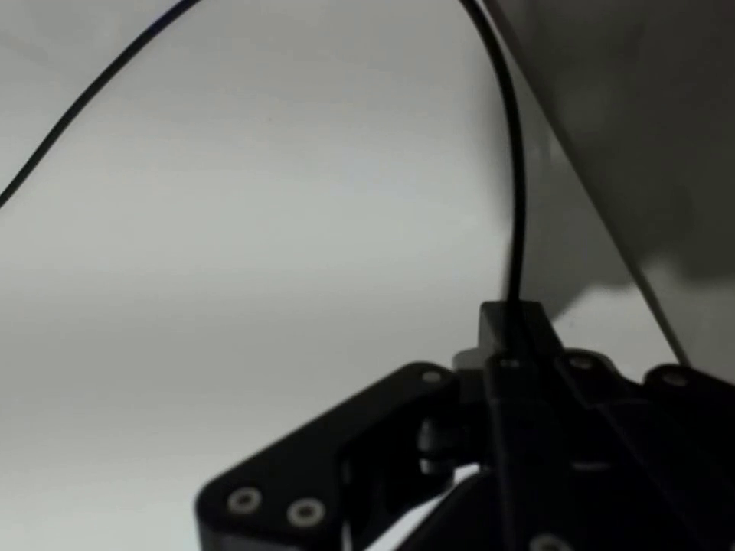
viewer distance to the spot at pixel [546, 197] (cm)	18.2
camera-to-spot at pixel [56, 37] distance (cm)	26.8
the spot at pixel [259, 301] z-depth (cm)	23.9
